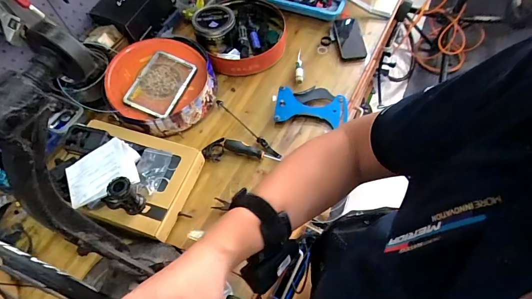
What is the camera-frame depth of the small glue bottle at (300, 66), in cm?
97.0
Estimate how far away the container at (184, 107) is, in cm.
87.1
